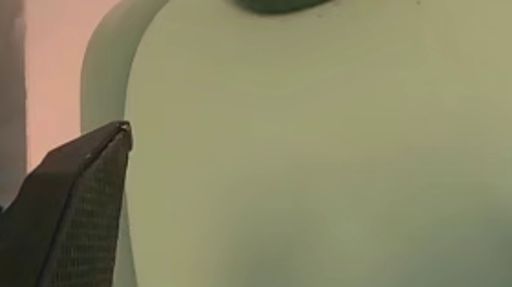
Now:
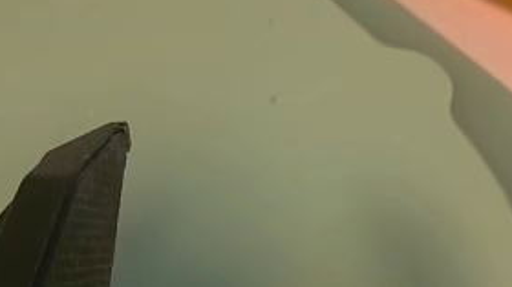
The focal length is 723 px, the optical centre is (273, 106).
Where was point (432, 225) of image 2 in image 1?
out of view
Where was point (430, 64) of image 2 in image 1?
out of view
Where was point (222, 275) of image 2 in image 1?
out of view
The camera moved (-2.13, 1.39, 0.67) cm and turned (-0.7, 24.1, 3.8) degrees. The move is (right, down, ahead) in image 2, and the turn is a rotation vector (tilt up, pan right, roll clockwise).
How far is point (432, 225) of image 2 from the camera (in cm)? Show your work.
Match in image 1: out of view, so can't triangulate
Depth ~ 21.2 cm
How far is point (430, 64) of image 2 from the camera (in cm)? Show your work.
Match in image 1: out of view, so can't triangulate
Depth ~ 26.2 cm
